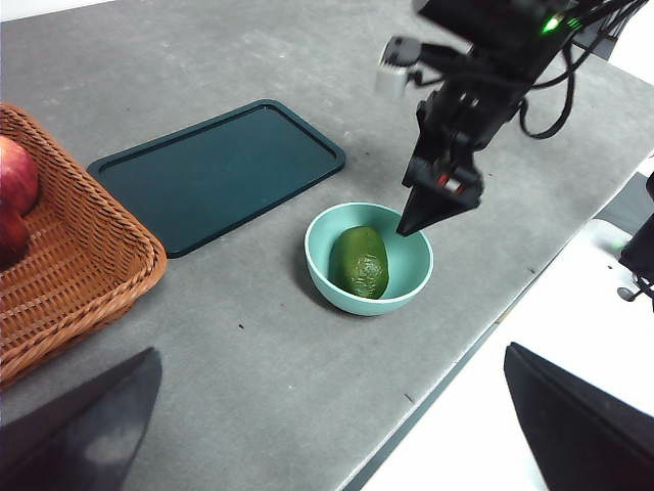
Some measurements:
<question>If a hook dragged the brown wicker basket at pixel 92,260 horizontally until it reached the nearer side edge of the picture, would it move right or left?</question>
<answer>Left.</answer>
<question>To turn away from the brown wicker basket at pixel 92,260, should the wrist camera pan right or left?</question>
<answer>Right.</answer>
